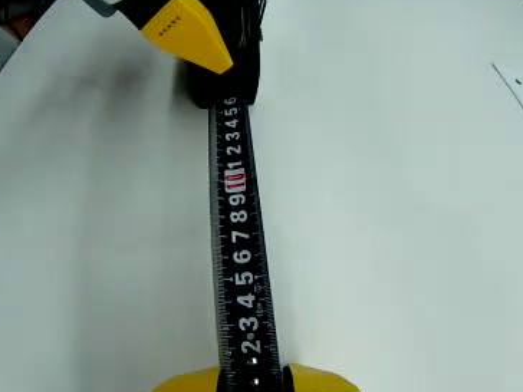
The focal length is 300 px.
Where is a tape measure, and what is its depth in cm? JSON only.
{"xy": [250, 368], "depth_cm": 11.2}
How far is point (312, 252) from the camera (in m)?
0.15
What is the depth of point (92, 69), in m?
0.22
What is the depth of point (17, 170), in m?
0.18
